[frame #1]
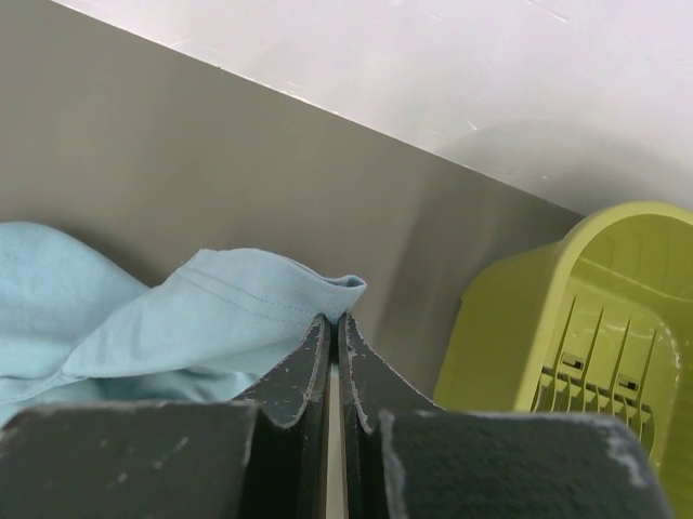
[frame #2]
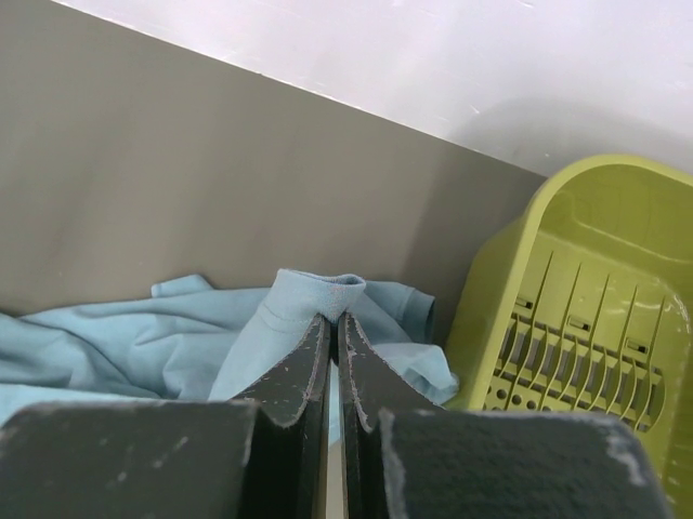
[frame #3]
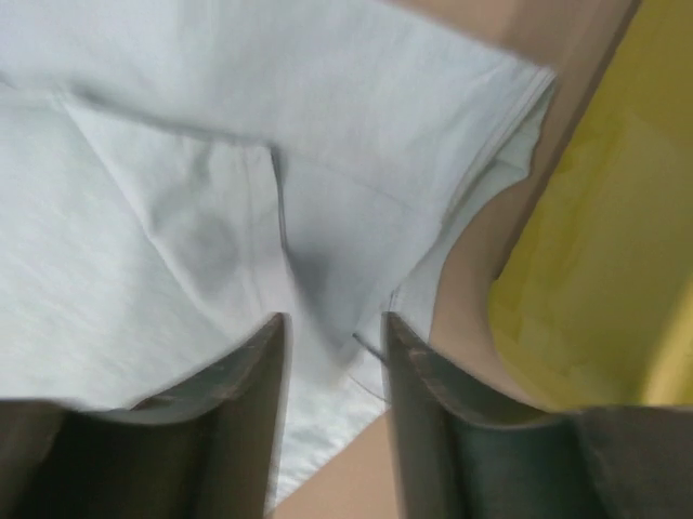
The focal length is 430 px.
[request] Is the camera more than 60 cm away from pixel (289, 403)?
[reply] nope
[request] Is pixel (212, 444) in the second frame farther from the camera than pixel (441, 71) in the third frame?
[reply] nope
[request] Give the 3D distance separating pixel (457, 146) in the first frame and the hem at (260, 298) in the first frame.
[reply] approx. 28.0 cm
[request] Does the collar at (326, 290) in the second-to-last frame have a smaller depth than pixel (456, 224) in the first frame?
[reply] yep
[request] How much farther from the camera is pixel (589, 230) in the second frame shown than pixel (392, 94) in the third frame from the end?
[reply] 5.8 cm
